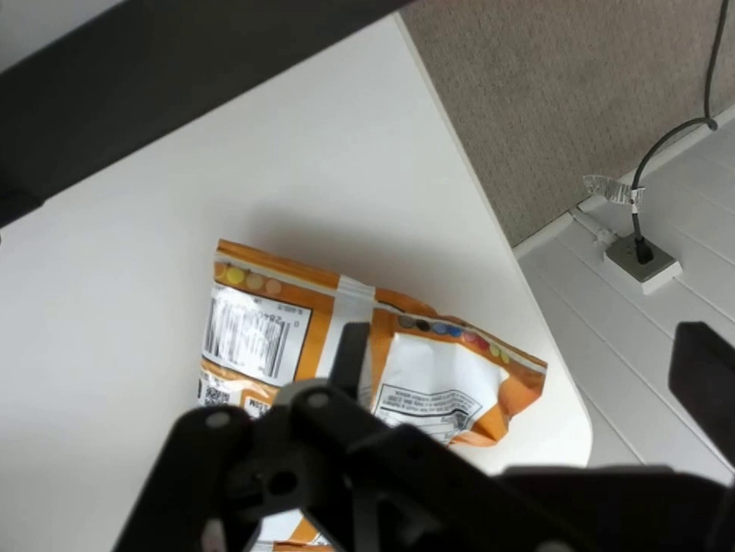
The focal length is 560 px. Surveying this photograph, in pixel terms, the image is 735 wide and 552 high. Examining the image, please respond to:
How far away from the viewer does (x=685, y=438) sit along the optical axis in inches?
29.80

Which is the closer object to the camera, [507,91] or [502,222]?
[507,91]

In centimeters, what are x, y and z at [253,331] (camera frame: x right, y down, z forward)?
(-3.8, 1.9, 19.5)

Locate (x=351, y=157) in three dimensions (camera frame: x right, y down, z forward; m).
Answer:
(-0.005, -0.041, 0.196)

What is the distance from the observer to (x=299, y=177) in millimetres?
196

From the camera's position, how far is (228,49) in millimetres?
129

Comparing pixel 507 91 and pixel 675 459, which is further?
pixel 507 91

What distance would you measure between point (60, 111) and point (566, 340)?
0.94m

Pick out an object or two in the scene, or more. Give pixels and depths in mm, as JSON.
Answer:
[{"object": "bench", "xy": [351, 137], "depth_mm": 192}]

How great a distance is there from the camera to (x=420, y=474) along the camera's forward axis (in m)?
0.09

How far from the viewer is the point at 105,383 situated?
0.729ft

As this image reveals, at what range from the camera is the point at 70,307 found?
0.20 meters

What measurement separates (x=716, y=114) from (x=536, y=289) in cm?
53.7

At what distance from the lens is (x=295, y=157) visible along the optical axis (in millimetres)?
192

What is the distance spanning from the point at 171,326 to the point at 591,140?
104.5cm

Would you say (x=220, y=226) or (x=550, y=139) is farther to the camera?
(x=550, y=139)

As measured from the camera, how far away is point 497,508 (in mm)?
75

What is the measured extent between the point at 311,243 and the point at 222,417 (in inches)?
4.29
